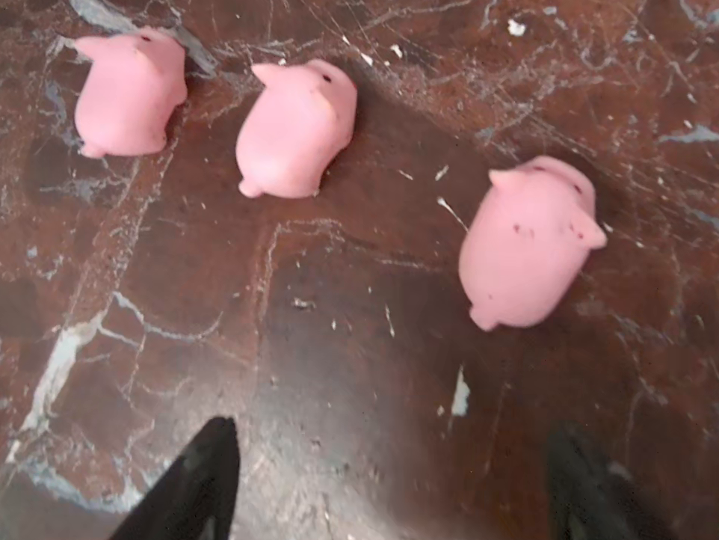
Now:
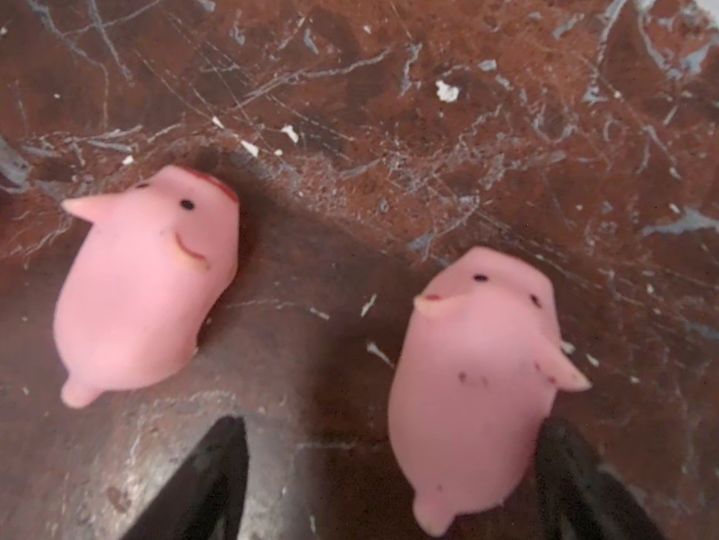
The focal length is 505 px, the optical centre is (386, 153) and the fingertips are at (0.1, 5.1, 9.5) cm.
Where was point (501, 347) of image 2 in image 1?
[547, 210]
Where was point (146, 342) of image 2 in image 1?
[294, 162]
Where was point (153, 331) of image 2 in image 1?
[299, 156]
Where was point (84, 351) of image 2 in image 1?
[254, 164]
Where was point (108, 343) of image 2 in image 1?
[270, 161]
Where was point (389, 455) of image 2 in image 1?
[451, 274]
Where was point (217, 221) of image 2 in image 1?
[345, 94]
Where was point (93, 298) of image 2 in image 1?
[263, 129]
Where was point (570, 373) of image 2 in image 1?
[596, 234]
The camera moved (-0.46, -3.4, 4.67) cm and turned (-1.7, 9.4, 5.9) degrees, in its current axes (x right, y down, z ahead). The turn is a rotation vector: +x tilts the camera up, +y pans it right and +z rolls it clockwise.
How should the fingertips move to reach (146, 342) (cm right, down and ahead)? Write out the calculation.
In image 1: (294, 162)
Lens distortion: small
With the camera's turn undone = (294, 162) rotated by (1.7, -9.4, -5.9) degrees = (206, 161)
Parallax in y = 161 − 342 = -181 px
Pixels from centre = 161 − 153 = 8 px
Depth = (focal length × move down − pixels from centre × move ahead) / parallax = (505 × (-3.4) − 8 × 4.67) / (-181) = (-1717 − 37.36) / (-181) = -1754.36 / (-181) = 9.7 cm
Right of the camera ≈ -4.6 cm
Down from the camera ≈ 3.4 cm
Offset = (right, down, depth) − fingertips = (-4.6, 3.4, 9.7) − (0.1, 5.1, 9.5) = (-4.7, -1.7, 0.2) cm
Would closing now pinch that exact spot? maybe
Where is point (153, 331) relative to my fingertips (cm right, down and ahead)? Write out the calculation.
In image 1: (299, 156)
Lens distortion: small
With the camera's turn undone = (299, 156) rotated by (1.7, -9.4, -5.9) degrees = (211, 155)
Parallax in y = 155 − 331 = -176 px
Pixels from centre = 155 − 153 = 2 px
Depth = (focal length × move down − pixels from centre × move ahead) / parallax = (505 × (-3.4) − 2 × 4.67) / (-176) = (-1717 − 9.34) / (-176) = -1726.34 / (-176) = 9.8 cm
Right of the camera ≈ -4.5 cm
Down from the camera ≈ 3.2 cm
Offset = (right, down, depth) − fingertips = (-4.5, 3.2, 9.8) − (0.1, 5.1, 9.5) = (-4.6, -1.9, 0.3) cm
Would closing now pinch that exact spot? maybe
